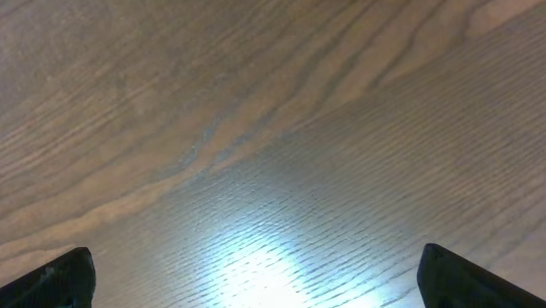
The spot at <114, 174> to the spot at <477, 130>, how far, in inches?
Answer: 11.5
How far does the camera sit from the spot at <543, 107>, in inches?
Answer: 9.9
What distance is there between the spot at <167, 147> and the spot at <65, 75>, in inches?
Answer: 4.1
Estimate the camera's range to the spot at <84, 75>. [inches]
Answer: 10.2
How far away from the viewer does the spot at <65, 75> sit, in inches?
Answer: 10.2
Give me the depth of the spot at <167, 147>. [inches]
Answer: 10.5
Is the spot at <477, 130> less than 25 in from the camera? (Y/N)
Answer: Y
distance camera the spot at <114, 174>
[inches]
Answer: 10.7
